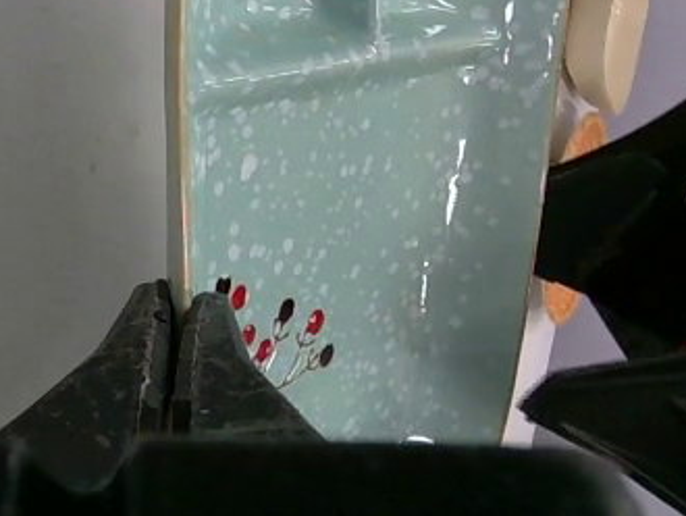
- Compute the depth of point (506, 86) in camera coordinates. In cm, please. Return JSON.
- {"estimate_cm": 21.8}
- is point (46, 227) more distant from the lens than point (635, 163)
Return JSON.
- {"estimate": false}
- Give me the depth of point (233, 221). In cm, please. Return JSON.
- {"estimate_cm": 16.4}
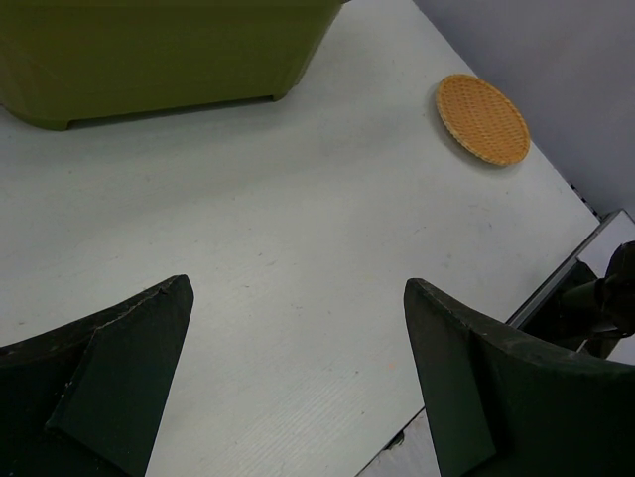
- Compute the depth of point (251, 204) in camera coordinates. In cm, please. Return JSON.
- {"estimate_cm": 42.7}
- is point (555, 191) more distant from the lens than point (127, 436)
Return JSON.
- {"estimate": true}
- Give me the depth of point (379, 407). In cm, please. Return JSON.
- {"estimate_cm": 38.5}
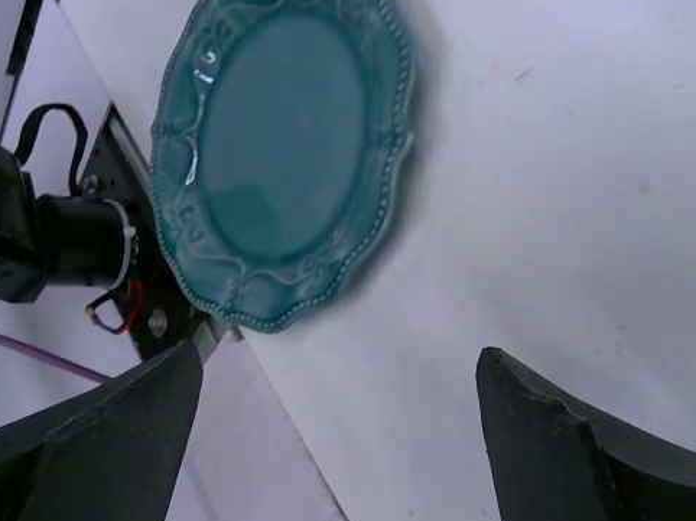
- Compute the depth of point (240, 171) in camera coordinates. In cm, please. Return JSON.
- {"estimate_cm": 33.5}
- is point (488, 169) more distant from the lens than point (673, 130)
Return JSON.
- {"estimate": true}
- Give me the depth of point (122, 85). In cm, please. Return JSON.
- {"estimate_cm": 45.4}
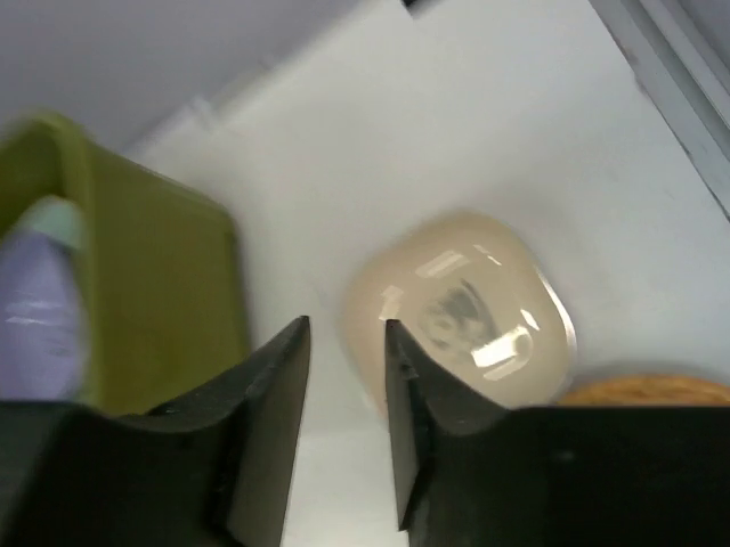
- Compute the depth of point (423, 267) in camera coordinates. In cm, please. Return JSON.
- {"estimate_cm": 34.8}
- Give me the depth of point (592, 210). In cm, please. Return JSON.
- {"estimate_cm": 29.7}
